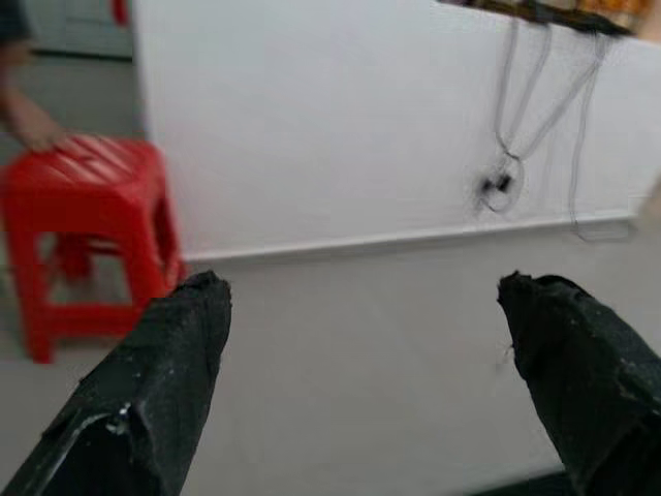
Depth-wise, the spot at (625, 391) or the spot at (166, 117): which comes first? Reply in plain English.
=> Of the spot at (625, 391) and the spot at (166, 117), the camera is closer to the spot at (625, 391).
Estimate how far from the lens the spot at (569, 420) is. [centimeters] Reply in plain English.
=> The z-distance from the camera to the spot at (569, 420) is 7.6 centimeters.
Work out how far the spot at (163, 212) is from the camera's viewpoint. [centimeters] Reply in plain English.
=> The spot at (163, 212) sits 99.8 centimeters from the camera.
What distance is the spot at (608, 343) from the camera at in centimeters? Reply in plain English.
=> The distance between the camera and the spot at (608, 343) comes out to 6.9 centimeters.
